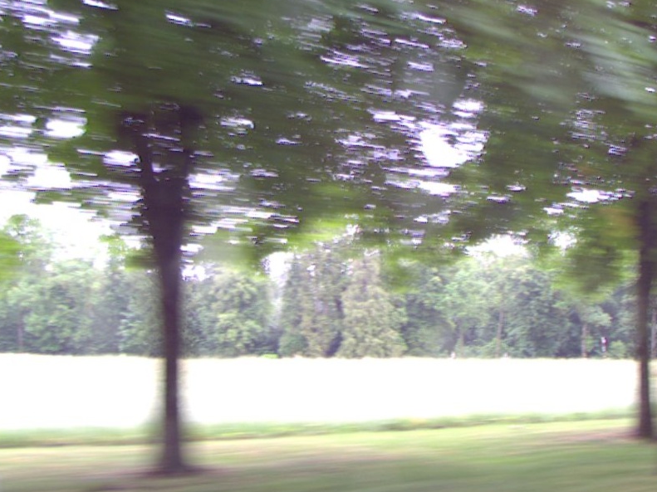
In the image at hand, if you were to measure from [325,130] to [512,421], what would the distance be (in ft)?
49.7

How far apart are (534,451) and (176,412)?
586 centimetres

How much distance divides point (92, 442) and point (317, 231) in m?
6.11

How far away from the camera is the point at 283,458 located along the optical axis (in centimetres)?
1236

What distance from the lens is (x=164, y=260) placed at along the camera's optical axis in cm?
1178

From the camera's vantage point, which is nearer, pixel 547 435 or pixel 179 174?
pixel 179 174

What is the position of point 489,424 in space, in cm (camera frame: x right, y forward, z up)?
(387, 1950, -415)

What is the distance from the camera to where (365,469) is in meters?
11.2

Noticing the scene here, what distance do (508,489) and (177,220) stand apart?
6213mm

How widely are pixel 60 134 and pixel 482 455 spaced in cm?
928

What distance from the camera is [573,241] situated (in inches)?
802

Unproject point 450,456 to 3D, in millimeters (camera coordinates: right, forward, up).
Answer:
(1964, 12978, -3266)

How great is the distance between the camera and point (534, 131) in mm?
8897

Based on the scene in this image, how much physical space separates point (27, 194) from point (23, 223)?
64 centimetres

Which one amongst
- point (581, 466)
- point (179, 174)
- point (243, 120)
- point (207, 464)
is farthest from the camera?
point (179, 174)

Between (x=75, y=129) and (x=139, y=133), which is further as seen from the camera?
(x=75, y=129)

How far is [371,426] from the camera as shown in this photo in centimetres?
1924

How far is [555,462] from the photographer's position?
37.5 ft

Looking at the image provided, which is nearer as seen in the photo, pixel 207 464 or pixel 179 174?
pixel 207 464

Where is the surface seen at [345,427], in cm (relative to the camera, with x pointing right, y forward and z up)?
(40, 1905, -414)

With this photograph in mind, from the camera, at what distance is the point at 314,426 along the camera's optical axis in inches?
750

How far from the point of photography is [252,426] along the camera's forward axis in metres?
18.4

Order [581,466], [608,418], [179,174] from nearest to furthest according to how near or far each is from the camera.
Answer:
[581,466]
[179,174]
[608,418]
